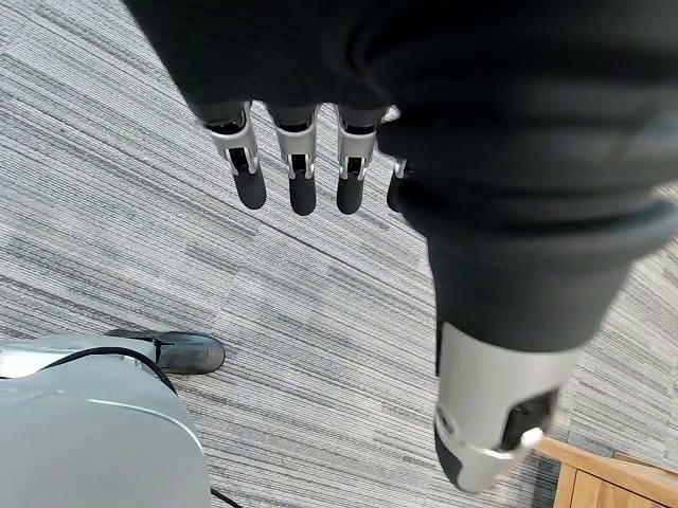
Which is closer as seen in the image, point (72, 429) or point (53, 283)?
point (72, 429)

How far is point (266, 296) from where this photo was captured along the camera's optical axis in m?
0.587

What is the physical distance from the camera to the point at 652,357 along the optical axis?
107.4 centimetres

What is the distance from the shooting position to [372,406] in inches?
25.53

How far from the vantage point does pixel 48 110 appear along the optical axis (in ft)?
1.647

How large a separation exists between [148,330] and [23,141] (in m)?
0.336

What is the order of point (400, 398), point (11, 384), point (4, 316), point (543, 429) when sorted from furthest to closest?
1. point (400, 398)
2. point (4, 316)
3. point (11, 384)
4. point (543, 429)

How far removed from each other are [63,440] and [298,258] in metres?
0.495

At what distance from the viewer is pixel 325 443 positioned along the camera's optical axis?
0.610 meters

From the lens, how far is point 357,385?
25.20 inches

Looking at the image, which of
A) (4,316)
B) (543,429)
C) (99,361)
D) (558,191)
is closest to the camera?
(558,191)

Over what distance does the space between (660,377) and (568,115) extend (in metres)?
1.502

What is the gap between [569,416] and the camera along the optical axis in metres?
0.872

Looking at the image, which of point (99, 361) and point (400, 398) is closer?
point (99, 361)

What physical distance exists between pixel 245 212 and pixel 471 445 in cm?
58.0

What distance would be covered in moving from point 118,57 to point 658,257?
1.581 metres

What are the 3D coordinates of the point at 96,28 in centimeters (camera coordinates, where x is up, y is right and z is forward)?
(40.2, -40.7, 53.2)

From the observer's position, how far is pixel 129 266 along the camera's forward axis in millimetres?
524

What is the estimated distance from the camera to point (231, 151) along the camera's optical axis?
0.466 feet

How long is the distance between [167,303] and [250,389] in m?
0.199

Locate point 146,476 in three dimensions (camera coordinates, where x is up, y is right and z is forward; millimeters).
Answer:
(-88, -87, 145)

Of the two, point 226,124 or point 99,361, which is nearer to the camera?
point 226,124

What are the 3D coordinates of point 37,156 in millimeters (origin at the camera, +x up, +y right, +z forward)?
(178, -465, 494)
